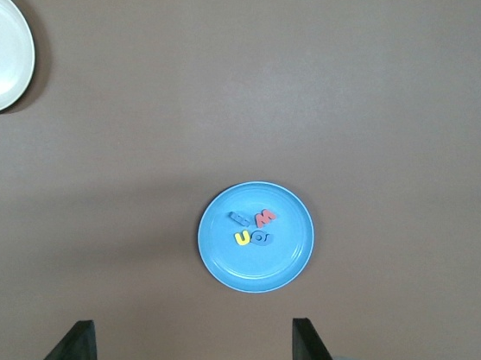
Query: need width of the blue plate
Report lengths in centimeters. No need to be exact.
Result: 20 cm
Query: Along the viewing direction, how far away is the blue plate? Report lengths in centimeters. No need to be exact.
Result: 59 cm
